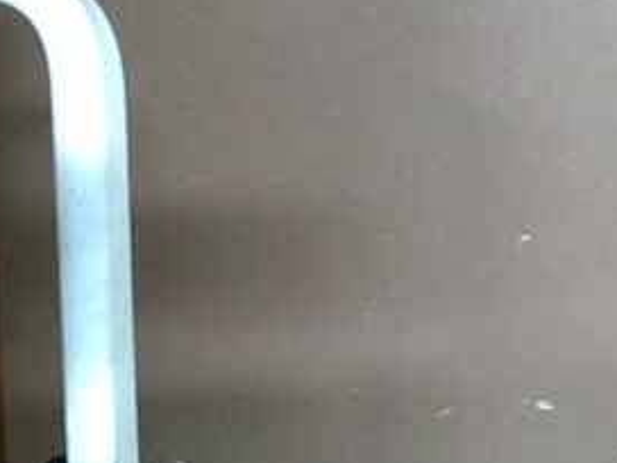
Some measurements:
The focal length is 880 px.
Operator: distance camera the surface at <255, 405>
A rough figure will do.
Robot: About 29 cm from the camera.
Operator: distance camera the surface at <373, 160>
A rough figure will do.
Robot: About 28 cm from the camera.
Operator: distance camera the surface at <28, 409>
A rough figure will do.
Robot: About 30 cm from the camera.
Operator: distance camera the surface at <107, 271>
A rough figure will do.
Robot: About 13 cm from the camera.
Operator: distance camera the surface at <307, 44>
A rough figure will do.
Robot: About 28 cm from the camera.
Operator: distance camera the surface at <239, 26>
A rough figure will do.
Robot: About 28 cm from the camera.
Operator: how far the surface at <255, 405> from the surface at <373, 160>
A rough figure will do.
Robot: They're about 9 cm apart.
